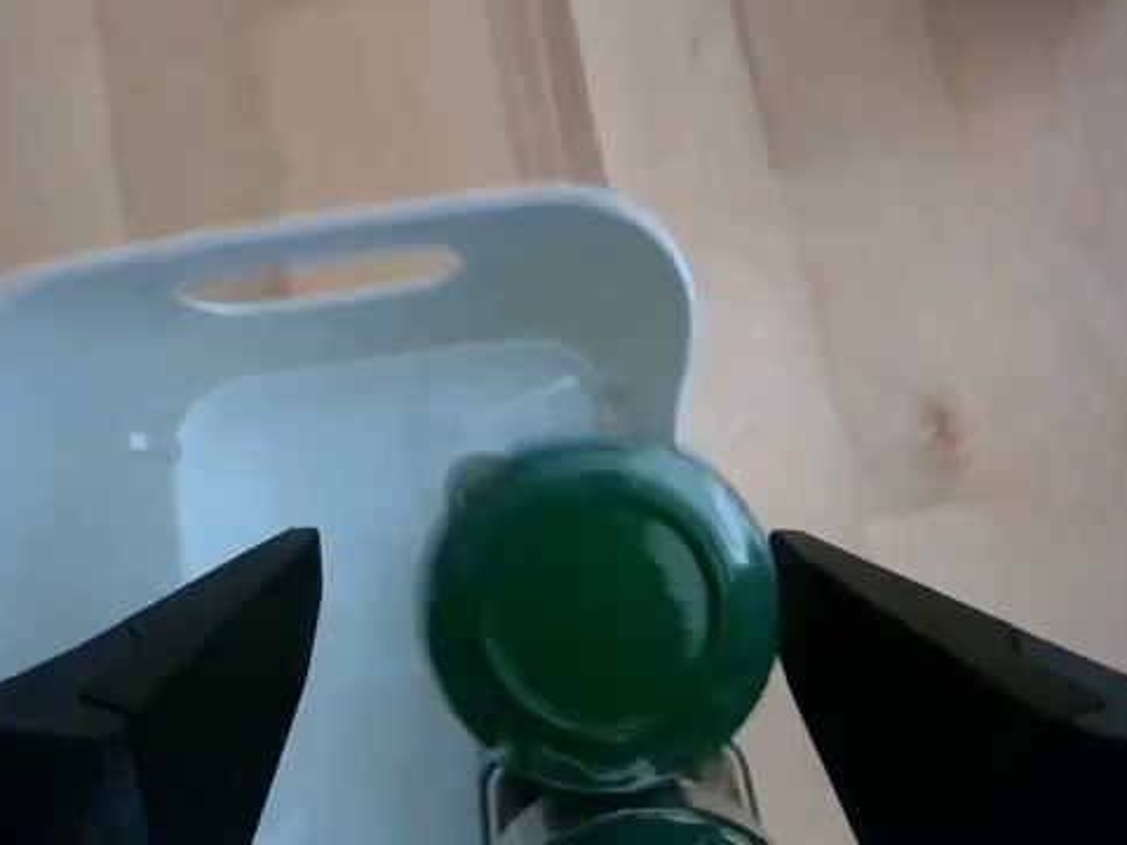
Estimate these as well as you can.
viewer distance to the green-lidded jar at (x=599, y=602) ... 9.0 centimeters.
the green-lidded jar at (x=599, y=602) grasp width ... 4.2 centimeters.
